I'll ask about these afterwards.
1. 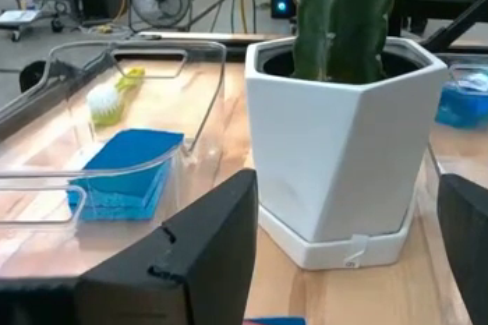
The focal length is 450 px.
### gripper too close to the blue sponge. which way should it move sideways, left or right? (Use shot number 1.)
Right

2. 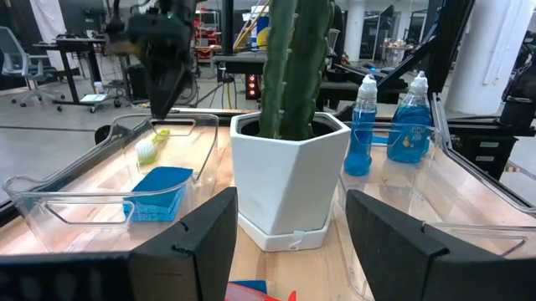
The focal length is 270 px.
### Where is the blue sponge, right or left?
Left

